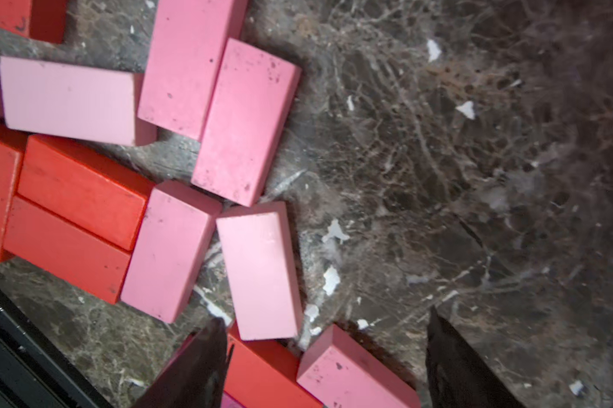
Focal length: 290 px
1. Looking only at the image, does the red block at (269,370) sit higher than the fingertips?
No.
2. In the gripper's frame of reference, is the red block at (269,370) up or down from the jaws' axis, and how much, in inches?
Down: 2.4 inches.
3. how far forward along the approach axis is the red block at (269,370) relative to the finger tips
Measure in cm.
2.4 centimeters.
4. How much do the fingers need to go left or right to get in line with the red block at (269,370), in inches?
Left: 1.1 inches.
